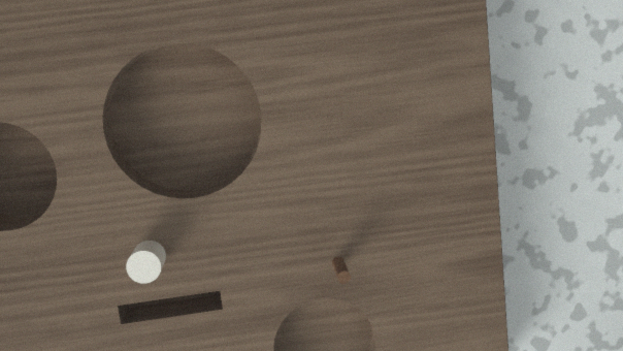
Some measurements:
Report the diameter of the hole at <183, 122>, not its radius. About 2 in
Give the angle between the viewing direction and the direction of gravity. About 14 degrees
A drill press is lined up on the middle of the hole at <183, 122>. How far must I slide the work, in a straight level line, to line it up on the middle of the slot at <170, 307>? About 2 in
